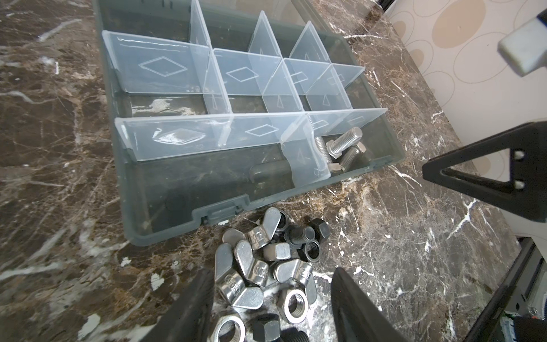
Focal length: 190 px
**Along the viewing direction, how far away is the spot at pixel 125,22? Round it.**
About 18 cm.

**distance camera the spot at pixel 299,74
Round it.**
About 23 cm.

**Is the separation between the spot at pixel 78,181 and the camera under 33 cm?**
Yes.

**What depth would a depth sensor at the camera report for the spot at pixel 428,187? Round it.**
About 34 cm.

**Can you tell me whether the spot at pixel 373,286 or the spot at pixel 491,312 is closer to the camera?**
The spot at pixel 373,286.

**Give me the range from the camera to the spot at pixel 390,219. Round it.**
About 27 cm.

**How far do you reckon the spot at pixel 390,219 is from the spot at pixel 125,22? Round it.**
About 37 cm.

